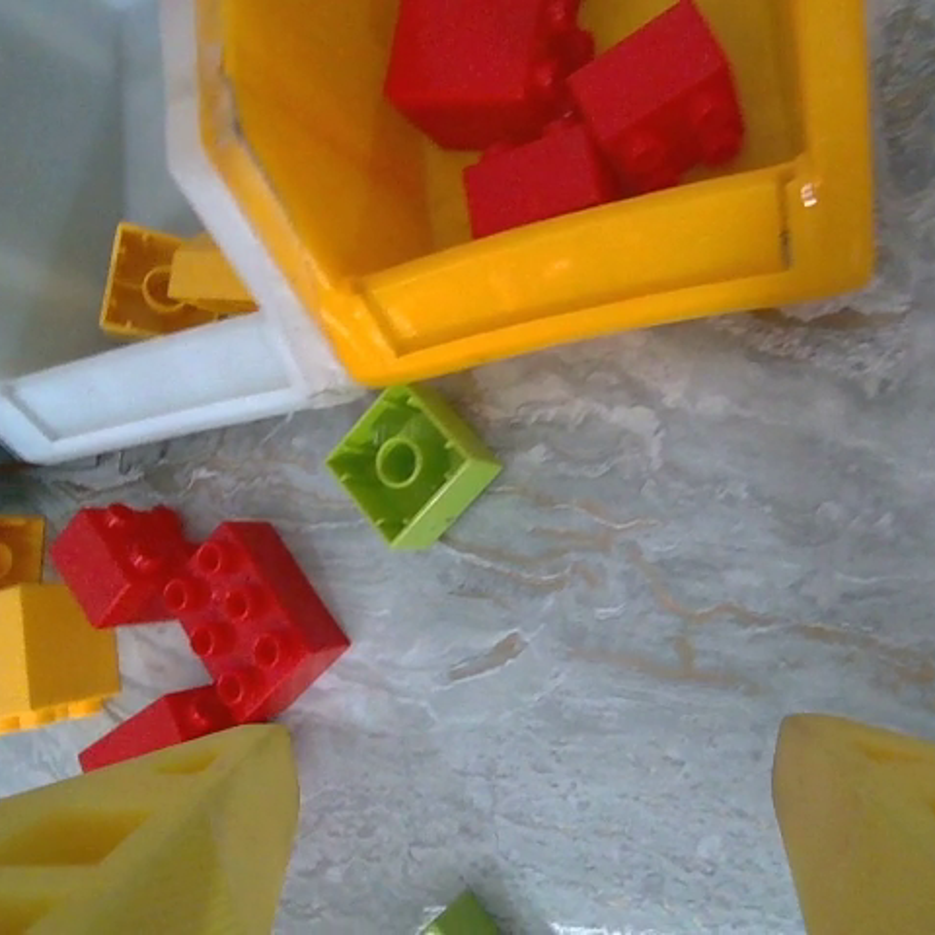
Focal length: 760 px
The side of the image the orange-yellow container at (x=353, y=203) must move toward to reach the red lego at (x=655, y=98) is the right.
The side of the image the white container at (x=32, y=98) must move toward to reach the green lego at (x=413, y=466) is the right.
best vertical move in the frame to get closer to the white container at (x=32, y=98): up
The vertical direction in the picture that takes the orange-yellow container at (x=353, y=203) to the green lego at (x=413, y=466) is down.
